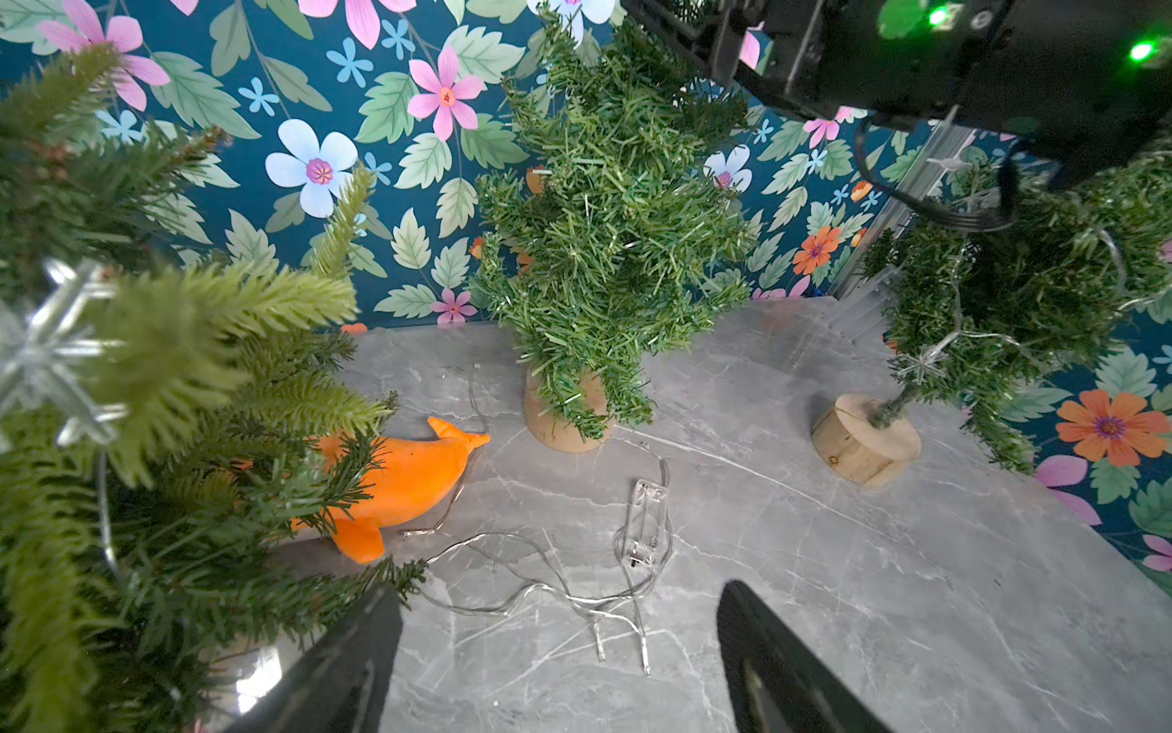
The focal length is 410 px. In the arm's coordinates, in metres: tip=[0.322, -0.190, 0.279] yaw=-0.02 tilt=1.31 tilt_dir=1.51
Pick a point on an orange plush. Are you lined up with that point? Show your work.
Orange plush: at (412, 479)
Where the gripper would land if lowered straight down: below the picture
Error right in the picture: about -0.102 m
Error up in the picture: about 0.166 m
Picture right, in the arm's axes = (cos(yaw), sin(yaw)) = (cos(-0.02), sin(-0.02)) = (1.000, -0.020)
Picture up, in the arm's axes = (-sin(yaw), cos(yaw)) = (0.020, 1.000)
Move = error right * picture right + error up * picture up = -0.102 * (1.000, -0.020) + 0.166 * (0.020, 1.000) = (-0.099, 0.168) m
New position = tip + move = (0.322, -0.190) + (-0.099, 0.168) = (0.223, -0.022) m
Distance to move = sqrt((-0.099)^2 + 0.168^2) = 0.195 m
Lined up (within 0.02 m)? 0.195 >= 0.02, so no
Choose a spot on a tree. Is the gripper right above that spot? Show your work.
Tree: at (629, 222)
Where the gripper would land if lowered straight down: below the picture
Error right in the picture: about 0.038 m
Error up in the picture: about 0.206 m
Picture right, in the arm's axes = (cos(yaw), sin(yaw)) = (cos(-0.02), sin(-0.02)) = (1.000, -0.020)
Picture up, in the arm's axes = (-sin(yaw), cos(yaw)) = (0.020, 1.000)
Move = error right * picture right + error up * picture up = 0.038 * (1.000, -0.020) + 0.206 * (0.020, 1.000) = (0.042, 0.205) m
New position = tip + move = (0.322, -0.190) + (0.042, 0.205) = (0.364, 0.015) m
Distance to move = sqrt(0.042^2 + 0.205^2) = 0.209 m
Lined up (within 0.02 m)? 0.209 >= 0.02, so no
